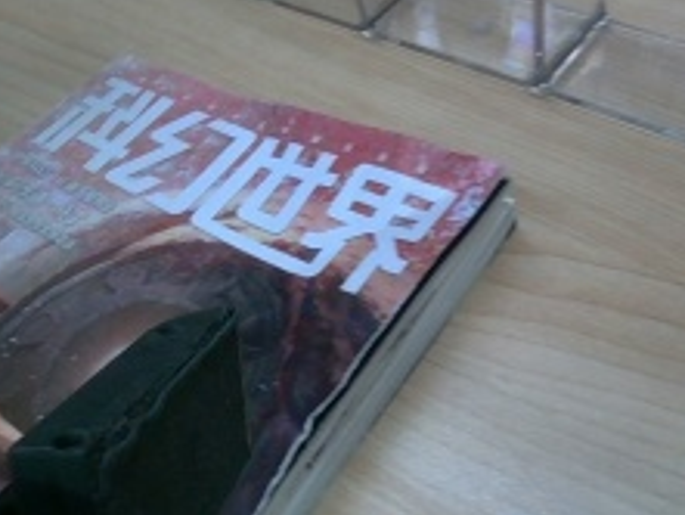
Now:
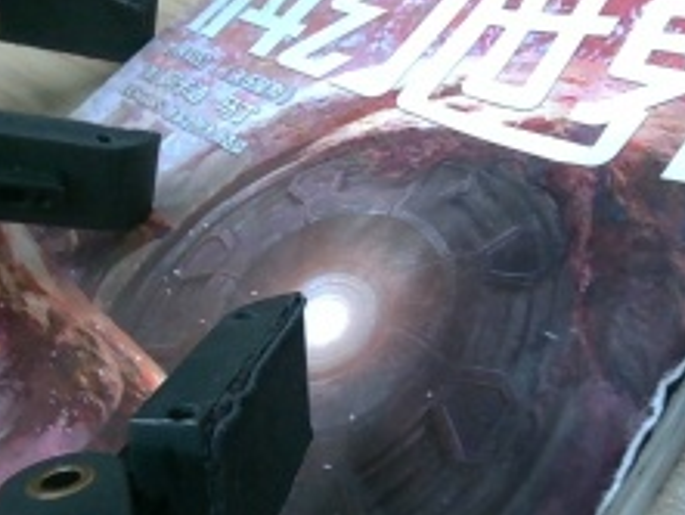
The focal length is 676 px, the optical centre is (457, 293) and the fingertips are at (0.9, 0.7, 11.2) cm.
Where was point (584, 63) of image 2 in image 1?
[314, 204]
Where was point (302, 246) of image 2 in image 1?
[112, 324]
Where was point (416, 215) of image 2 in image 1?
[195, 304]
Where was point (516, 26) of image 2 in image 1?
[277, 170]
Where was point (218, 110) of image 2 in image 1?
[54, 213]
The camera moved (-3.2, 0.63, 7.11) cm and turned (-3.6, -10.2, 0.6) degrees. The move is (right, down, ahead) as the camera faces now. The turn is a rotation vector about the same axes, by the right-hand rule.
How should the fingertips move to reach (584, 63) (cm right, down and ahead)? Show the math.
In image 1: (314, 204)
Lens distortion: small
Without the rotation = (314, 204) rotated by (3.6, 10.2, -0.6) degrees = (435, 164)
Disparity in x = 435 - 584 = -149 px
Pixels from centre = 435 - 457 = -22 px
Depth = (focal length · move right - pixels from centre · move ahead) / disparity = (676 · (-3.2) - (-22) · 7.11) / (-149) = (-2163.2 - (-156.42)) / (-149) = -2006.78 / (-149) = 13.5 cm
Right of the camera = (x - centre x) · depth / focal length = (584 - 457) · 13.5 / 676 = 2.5 cm
Down from the camera = (y - centre y) · depth / focal length = (63 - 293) · 13.5 / 676 = -4.6 cm
From the fingertips = (right, down, depth) - fingertips = (2.5, -4.6, 13.5) - (0.9, 0.7, 11.2) = (1.6, -5.3, 2.3) cm
Between the fingers? no
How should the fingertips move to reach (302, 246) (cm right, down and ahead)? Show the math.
In image 1: (112, 324)
Lens distortion: small
Without the rotation = (112, 324) rotated by (3.6, 10.2, -0.6) degrees = (253, 283)
Disparity in x = 253 - 302 = -49 px
Pixels from centre = 253 - 457 = -204 px
Depth = (focal length · move right - pixels from centre · move ahead) / disparity = (676 · (-3.2) - (-204) · 7.11) / (-49) = (-2163.2 - (-1450.44)) / (-49) = -712.76 / (-49) = 14.5 cm
Right of the camera = (x - centre x) · depth / focal length = (302 - 457) · 14.5 / 676 = -3.3 cm
Down from the camera = (y - centre y) · depth / focal length = (246 - 293) · 14.5 / 676 = -1.0 cm
From the fingertips = (right, down, depth) - fingertips = (-3.3, -1.0, 14.5) - (0.9, 0.7, 11.2) = (-4.2, -1.7, 3.3) cm
Between the fingers? no
